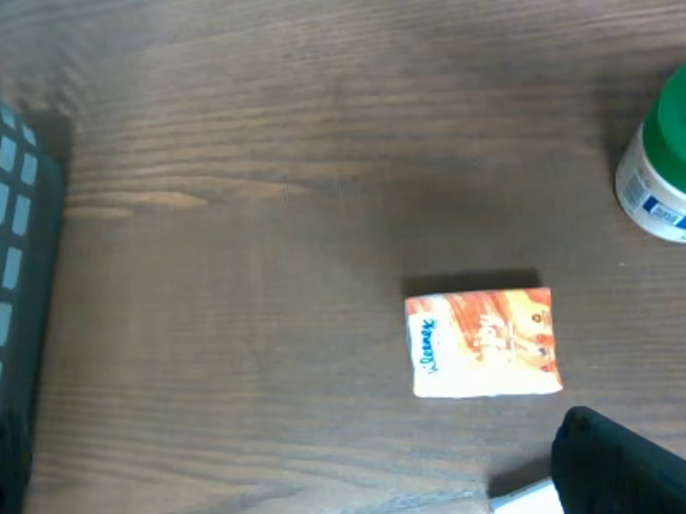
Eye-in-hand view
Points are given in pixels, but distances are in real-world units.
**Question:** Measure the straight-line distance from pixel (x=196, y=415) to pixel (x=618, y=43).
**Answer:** About 13.6 inches.

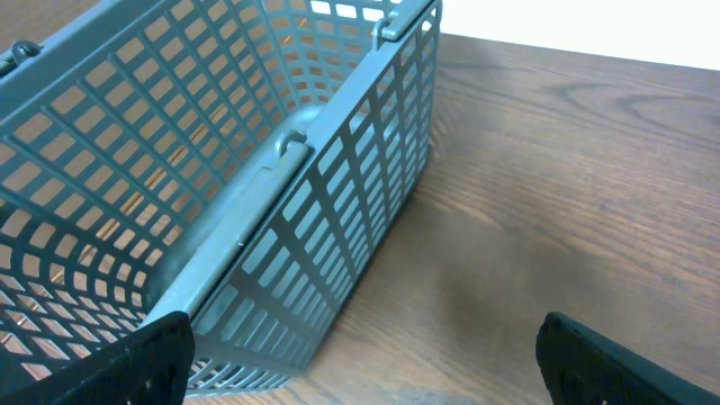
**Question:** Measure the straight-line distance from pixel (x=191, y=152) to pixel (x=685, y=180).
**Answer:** About 22.9 inches.

